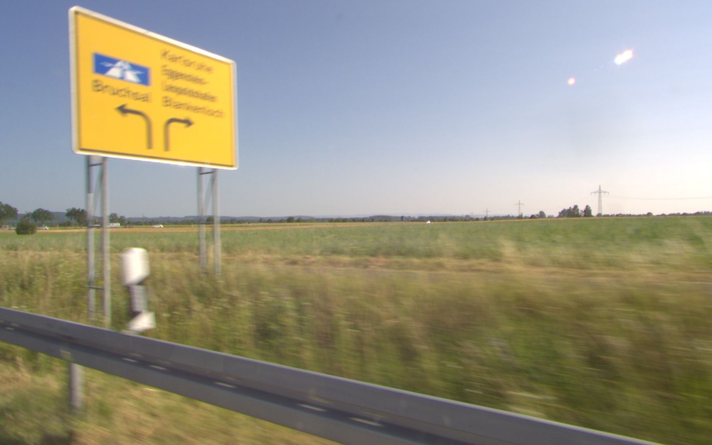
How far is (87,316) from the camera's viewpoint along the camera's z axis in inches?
295

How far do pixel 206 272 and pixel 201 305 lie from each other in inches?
62.4

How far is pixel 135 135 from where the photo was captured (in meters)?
6.52

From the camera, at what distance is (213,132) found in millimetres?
7543

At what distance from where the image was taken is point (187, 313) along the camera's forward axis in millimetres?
6537

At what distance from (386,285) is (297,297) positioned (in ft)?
4.59

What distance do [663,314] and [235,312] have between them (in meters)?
4.93

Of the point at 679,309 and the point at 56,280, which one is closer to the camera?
the point at 679,309

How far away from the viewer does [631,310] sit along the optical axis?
4.26 meters

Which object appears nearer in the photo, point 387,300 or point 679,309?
point 679,309

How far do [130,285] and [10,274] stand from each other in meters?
9.60

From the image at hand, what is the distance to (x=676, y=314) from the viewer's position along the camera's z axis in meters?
4.00

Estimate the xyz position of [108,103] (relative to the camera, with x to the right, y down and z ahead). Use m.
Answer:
(-3.22, -1.49, 6.22)

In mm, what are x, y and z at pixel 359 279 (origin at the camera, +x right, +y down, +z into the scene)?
(56, 758, 6337)

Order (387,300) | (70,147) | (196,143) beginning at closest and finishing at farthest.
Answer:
1. (387,300)
2. (70,147)
3. (196,143)

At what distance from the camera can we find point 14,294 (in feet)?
30.1

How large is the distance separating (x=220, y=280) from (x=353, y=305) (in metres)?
2.57

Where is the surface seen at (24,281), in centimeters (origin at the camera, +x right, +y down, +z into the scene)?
(-718, 124, 1041)

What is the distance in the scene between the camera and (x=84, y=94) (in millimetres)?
6001

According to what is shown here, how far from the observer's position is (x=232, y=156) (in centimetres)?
784

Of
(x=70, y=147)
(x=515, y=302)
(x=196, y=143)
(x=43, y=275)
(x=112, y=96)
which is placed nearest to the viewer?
(x=515, y=302)

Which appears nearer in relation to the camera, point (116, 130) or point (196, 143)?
point (116, 130)

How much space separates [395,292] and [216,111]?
4.17 metres
